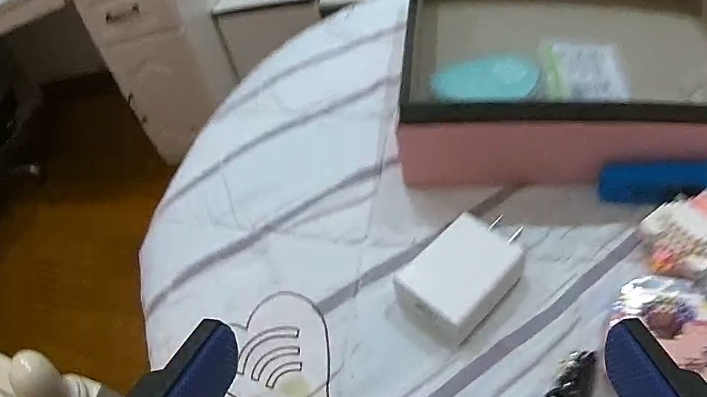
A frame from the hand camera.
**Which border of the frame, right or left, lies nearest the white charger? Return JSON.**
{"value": "right"}

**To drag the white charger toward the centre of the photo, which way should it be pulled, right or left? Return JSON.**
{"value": "left"}

